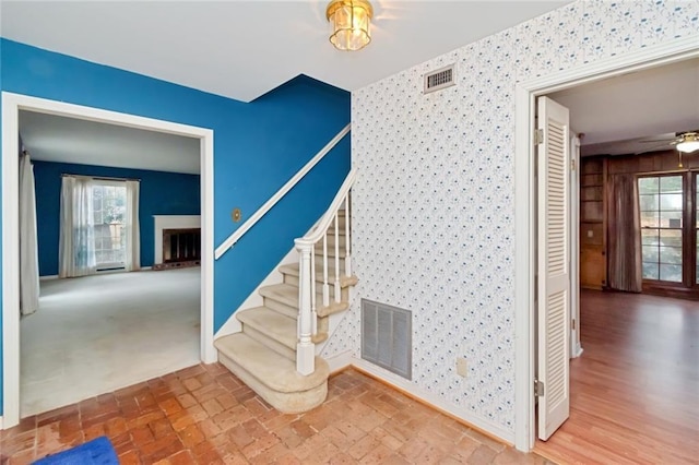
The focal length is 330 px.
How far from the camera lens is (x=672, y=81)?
234 centimetres

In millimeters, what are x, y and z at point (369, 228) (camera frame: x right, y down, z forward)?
(173, -33, 2787)

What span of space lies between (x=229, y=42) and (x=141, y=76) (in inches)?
39.0

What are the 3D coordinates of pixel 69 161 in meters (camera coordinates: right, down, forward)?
(-5.90, -1.51, 6.87)

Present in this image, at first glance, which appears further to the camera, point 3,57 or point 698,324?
point 698,324

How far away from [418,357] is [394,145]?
5.35 ft

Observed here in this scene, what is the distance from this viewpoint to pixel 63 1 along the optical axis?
169cm

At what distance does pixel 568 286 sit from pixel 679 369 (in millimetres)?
1817

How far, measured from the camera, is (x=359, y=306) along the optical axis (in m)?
2.87

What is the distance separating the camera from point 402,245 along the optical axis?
252 cm

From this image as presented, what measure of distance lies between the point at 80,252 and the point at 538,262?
874 cm

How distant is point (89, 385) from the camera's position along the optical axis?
8.39 feet

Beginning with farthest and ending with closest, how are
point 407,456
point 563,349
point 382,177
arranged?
point 382,177 > point 563,349 > point 407,456

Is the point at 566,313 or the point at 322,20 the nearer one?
the point at 322,20

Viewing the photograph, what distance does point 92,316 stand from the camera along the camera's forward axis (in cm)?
429

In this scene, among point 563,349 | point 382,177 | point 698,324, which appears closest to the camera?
point 563,349

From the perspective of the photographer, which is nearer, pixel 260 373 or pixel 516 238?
pixel 516 238

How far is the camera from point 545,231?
1.93 metres

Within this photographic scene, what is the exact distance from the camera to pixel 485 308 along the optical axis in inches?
79.9

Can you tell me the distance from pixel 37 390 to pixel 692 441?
14.6 ft

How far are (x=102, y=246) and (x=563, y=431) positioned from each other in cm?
900

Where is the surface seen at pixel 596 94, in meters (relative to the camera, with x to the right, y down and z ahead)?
(1.93, -1.08, 2.54)

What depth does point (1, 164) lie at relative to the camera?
2.01 metres
